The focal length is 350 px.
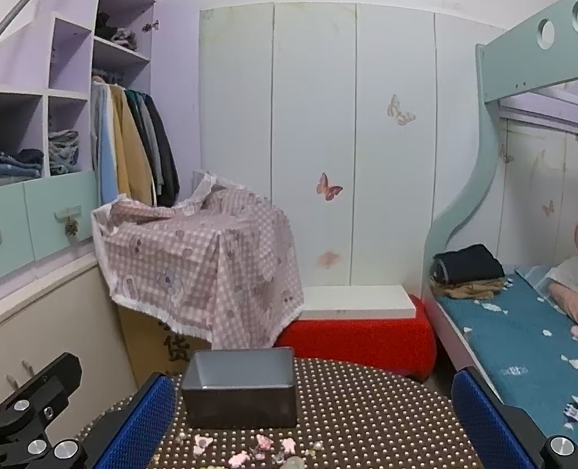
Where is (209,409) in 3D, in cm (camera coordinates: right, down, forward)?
(-10.2, 21.4, 38.5)

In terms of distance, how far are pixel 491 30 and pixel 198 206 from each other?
1772 mm

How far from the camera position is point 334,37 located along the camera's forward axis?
1521mm

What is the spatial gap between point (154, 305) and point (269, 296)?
1.489 feet

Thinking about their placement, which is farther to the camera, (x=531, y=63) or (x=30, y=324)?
(x=531, y=63)

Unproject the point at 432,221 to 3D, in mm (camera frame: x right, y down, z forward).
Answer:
(717, -82, 1656)

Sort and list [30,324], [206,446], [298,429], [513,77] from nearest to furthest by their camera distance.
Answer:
1. [206,446]
2. [298,429]
3. [30,324]
4. [513,77]

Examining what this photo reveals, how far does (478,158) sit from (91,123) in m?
1.739

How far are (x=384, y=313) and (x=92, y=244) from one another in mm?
1229

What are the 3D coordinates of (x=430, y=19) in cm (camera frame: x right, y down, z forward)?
(69.0, -113.8, 143.5)

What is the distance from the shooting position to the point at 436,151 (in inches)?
62.31

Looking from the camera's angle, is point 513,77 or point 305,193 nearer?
point 513,77

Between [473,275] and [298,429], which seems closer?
[298,429]

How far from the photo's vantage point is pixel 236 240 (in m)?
1.072

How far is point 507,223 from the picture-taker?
5.225 ft

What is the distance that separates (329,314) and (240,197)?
0.639 metres

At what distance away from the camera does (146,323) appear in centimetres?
110.0

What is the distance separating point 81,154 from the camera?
1.136 m

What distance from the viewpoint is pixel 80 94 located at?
104.6 centimetres

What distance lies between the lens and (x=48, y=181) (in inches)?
35.50

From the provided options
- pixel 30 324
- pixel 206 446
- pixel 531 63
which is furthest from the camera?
pixel 531 63

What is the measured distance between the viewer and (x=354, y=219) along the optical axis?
67.03 inches

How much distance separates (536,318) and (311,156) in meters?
1.265
